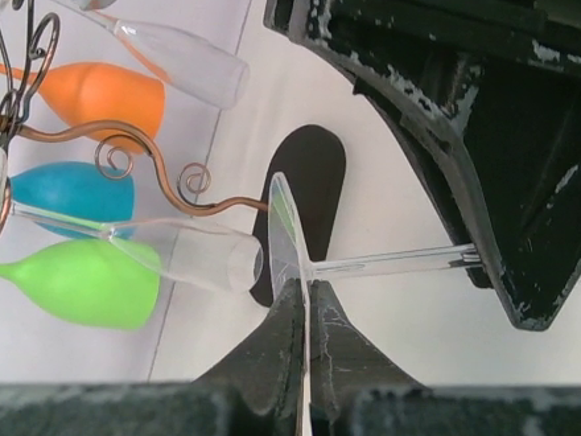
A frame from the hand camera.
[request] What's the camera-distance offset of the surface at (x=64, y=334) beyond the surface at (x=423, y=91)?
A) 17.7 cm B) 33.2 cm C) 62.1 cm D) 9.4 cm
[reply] C
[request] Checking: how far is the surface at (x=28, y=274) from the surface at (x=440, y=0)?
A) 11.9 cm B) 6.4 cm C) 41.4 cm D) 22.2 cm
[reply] C
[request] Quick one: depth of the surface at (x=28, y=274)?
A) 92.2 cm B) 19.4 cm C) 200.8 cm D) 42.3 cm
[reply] D
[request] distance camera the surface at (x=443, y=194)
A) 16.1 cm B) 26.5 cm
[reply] A
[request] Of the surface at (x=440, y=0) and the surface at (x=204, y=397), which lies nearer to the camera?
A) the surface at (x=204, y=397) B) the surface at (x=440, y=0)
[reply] A
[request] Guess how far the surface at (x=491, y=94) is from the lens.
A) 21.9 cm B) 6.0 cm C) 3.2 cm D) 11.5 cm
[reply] D
